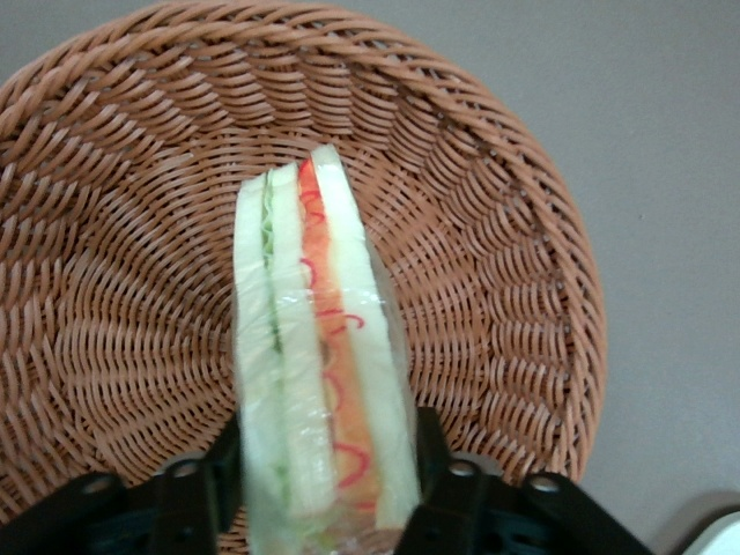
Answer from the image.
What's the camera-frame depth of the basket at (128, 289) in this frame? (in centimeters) 22.2 centimeters.
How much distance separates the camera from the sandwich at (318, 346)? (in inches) 5.7 inches.
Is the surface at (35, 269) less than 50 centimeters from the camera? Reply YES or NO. YES.
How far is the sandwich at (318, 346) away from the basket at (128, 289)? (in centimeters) 13.0 centimeters.
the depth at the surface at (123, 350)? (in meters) 0.227 meters.
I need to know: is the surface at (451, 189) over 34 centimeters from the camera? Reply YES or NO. NO.
